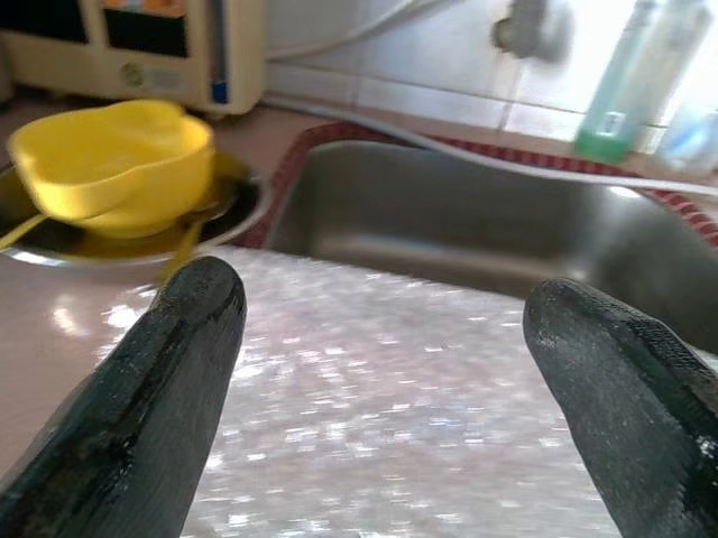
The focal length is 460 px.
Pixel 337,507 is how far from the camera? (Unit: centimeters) 14.8 cm
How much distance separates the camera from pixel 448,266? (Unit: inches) 23.0 in
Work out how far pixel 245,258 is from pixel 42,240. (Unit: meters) 0.127 m
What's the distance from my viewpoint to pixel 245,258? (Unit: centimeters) 22.4 cm
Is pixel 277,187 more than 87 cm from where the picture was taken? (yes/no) no
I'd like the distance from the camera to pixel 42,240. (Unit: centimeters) 25.4 cm
